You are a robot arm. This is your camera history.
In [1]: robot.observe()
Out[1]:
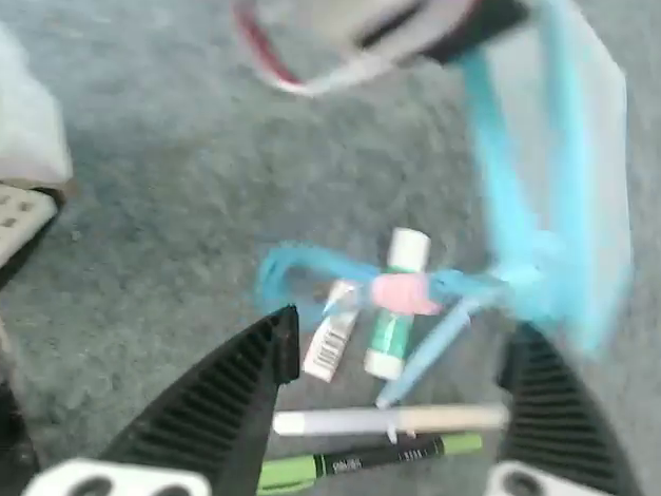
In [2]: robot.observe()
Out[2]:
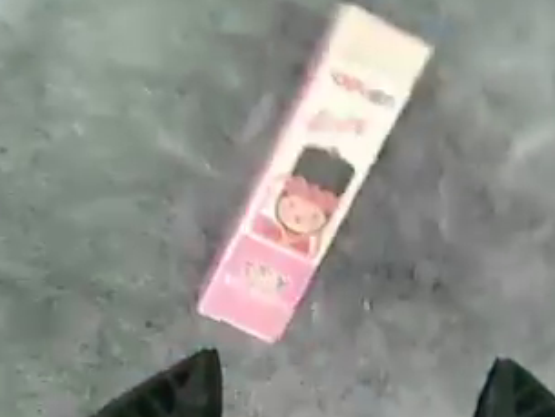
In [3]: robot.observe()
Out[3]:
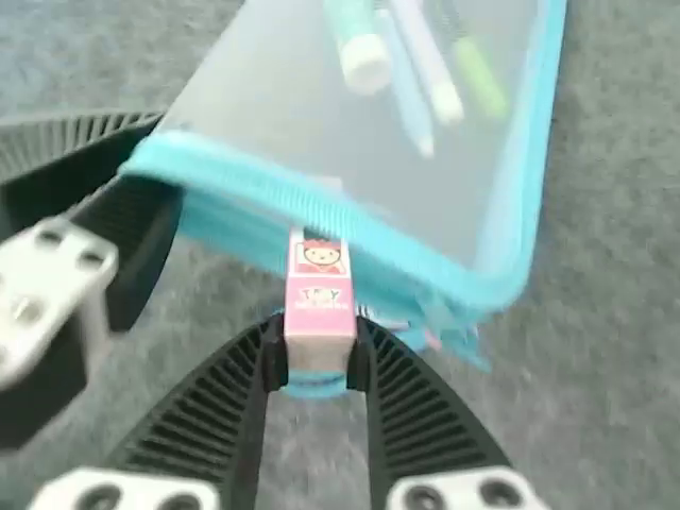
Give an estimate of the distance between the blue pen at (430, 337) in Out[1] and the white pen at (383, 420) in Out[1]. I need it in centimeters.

About 5.4 centimeters.

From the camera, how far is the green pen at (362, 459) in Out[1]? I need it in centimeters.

26.3 centimeters from the camera.

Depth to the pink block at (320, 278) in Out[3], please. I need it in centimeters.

I'd estimate 12.2 centimeters.

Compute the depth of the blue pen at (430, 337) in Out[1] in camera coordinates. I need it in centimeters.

It's roughly 27.6 centimeters from the lens.

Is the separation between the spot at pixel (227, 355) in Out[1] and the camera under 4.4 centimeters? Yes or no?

No.

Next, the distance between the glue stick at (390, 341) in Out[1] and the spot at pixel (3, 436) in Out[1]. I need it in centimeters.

I'd say 18.9 centimeters.

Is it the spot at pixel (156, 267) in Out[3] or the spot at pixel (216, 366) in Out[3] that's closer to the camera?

It looks like the spot at pixel (216, 366) in Out[3] is nearer.

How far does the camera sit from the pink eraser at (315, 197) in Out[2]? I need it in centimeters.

About 14.1 centimeters from the camera.

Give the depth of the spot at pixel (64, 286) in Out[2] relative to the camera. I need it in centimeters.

It's about 16.5 centimeters away.

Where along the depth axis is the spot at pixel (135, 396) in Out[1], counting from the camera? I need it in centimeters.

24.2 centimeters or so.

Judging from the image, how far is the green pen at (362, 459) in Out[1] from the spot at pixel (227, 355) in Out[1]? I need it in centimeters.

approx 18.5 centimeters

